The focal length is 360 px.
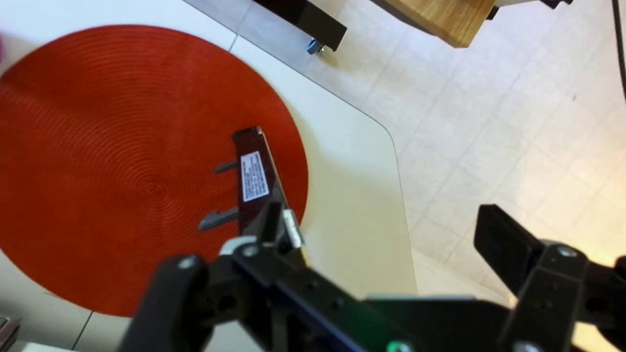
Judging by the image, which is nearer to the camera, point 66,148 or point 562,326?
point 562,326

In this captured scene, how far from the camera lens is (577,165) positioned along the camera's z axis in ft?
5.143

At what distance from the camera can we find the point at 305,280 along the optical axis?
94mm

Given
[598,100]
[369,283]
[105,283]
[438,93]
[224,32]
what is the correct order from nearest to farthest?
[224,32]
[105,283]
[369,283]
[438,93]
[598,100]

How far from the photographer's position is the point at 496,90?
4.474 feet

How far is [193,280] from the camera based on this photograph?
3.94 inches

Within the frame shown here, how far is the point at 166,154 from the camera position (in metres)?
0.428

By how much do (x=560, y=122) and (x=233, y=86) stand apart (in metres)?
1.534

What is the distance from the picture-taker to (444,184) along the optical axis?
1454 mm

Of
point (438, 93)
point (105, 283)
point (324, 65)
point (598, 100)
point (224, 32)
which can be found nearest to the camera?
point (224, 32)

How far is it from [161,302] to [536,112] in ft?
5.436

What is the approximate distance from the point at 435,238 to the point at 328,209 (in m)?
1.169

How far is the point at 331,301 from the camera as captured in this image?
8.7 centimetres

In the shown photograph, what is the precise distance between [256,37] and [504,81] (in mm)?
935

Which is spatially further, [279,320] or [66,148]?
[66,148]

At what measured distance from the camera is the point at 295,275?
0.096 meters

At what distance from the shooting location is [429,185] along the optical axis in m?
1.440

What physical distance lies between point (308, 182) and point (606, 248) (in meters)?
1.981

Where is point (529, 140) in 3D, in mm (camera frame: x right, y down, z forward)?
(883, -150, 1471)

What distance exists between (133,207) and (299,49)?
2.819 ft

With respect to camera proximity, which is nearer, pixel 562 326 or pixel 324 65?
pixel 562 326

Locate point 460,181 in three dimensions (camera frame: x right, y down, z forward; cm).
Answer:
(60.1, 1.7, 146.6)

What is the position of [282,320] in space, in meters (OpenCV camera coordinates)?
(-0.008, 0.038, 0.096)
